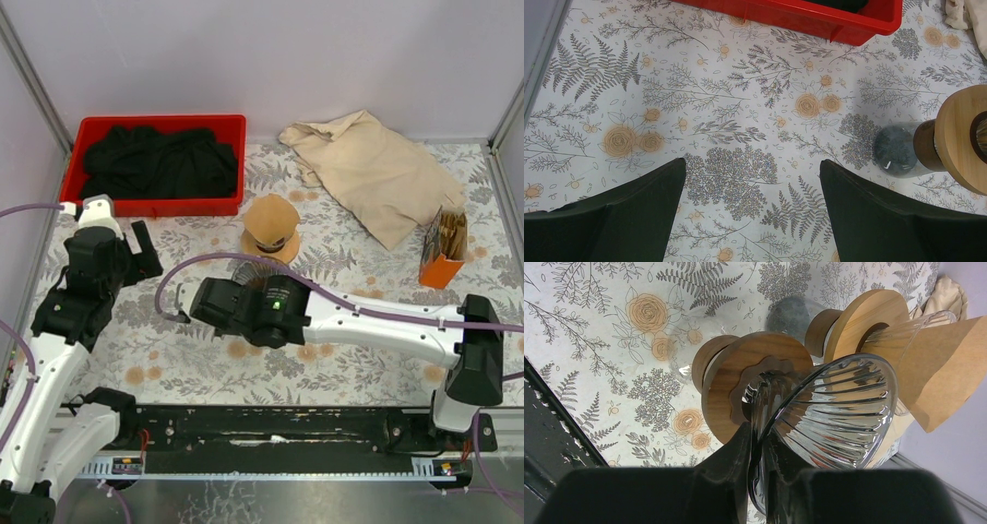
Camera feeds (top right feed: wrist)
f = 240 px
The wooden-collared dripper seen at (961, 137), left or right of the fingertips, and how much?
Right by 21.1 cm
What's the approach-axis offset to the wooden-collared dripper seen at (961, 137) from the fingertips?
6.9 cm
